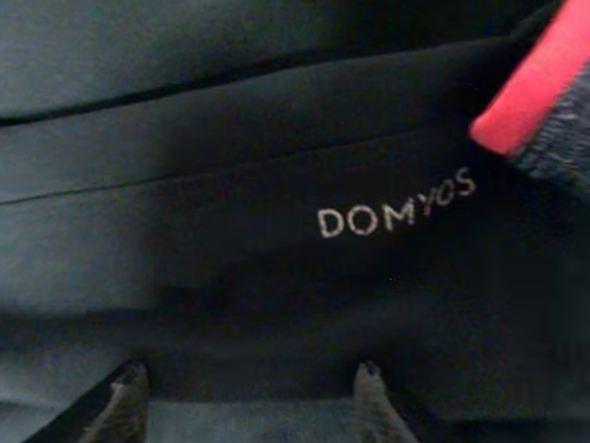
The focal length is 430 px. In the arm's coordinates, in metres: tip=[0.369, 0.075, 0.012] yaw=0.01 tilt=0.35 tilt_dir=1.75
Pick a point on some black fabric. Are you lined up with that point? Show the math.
Black fabric: at (165, 171)
Spot straight below the gripper: (252, 384)
Gap right in the image ≈ -0.020 m
Gap up in the image ≈ 0.049 m
Image right, in the arm's axes = (cos(yaw), sin(yaw)) = (cos(0.01), sin(0.01)) = (1.000, 0.010)
Image up, in the arm's axes = (-sin(yaw), cos(yaw)) = (-0.010, 1.000)
Move = gap right × image right + gap up × image up = -0.020 × (1.000, 0.010) + 0.049 × (-0.010, 1.000) = (-0.020, 0.049) m
New position = tip + move = (0.369, 0.075) + (-0.020, 0.049) = (0.349, 0.124) m
Length of the move = √((-0.020)² + 0.049²) = 0.053 m
Lined up (within 0.02 m)? 0.053 ≥ 0.02, so no
